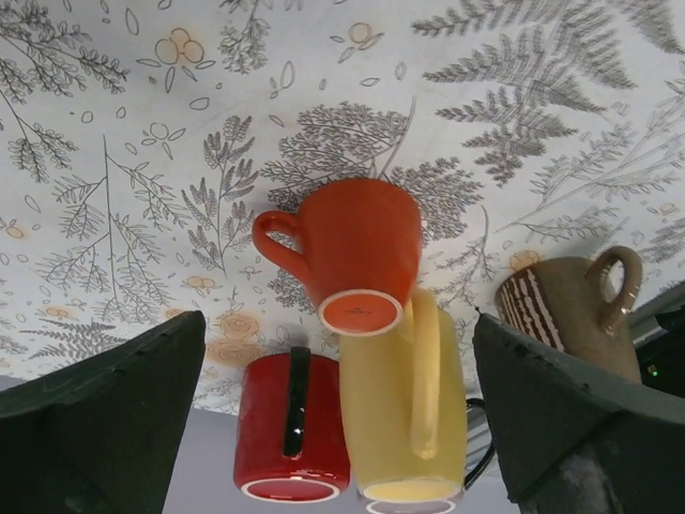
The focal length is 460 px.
<question>Moving forward 4 cm along where it's aimed, does the hand stay short of the red mug at x=293, y=439?
1. Yes
2. No</question>
<answer>2</answer>
<question>Compute the distance along the gripper's forward axis from the finger tips to the brown striped mug at x=572, y=305.
1. 3.4 cm
2. 5.6 cm
3. 2.1 cm</question>
<answer>2</answer>
<question>In the direction the fingers point, how far is the yellow mug at x=411, y=407 ahead of the jaws?
1. 1.7 cm
2. 3.1 cm</question>
<answer>1</answer>
<question>From the jaws, how far left or right is the brown striped mug at x=572, y=305?
1. right 12.3 cm
2. left 12.3 cm</question>
<answer>1</answer>
